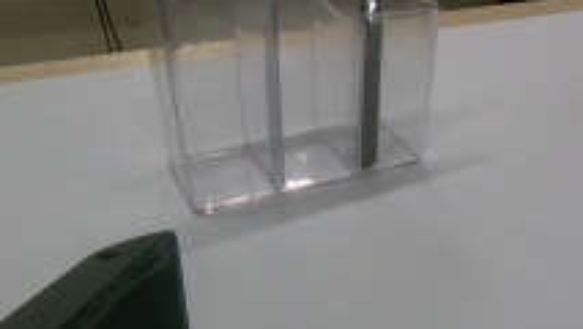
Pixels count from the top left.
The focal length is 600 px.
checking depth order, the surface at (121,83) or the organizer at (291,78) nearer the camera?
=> organizer at (291,78)
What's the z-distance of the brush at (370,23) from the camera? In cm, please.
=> 27.0
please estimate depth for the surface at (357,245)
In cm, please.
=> 26.5
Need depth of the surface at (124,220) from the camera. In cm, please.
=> 28.8
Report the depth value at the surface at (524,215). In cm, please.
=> 27.8
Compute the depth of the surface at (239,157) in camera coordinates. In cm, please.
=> 27.9
